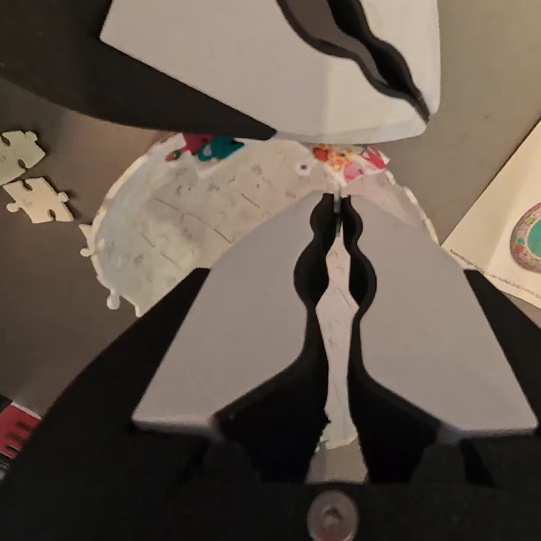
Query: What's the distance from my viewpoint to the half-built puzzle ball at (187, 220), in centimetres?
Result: 19.7 cm
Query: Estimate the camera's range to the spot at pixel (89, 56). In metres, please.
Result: 0.078 m
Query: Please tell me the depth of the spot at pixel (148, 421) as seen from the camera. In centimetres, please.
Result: 7.0 cm
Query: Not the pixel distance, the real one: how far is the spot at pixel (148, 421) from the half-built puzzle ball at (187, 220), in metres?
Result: 0.137 m
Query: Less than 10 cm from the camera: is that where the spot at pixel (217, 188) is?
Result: No
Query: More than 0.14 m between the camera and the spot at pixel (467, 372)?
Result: No
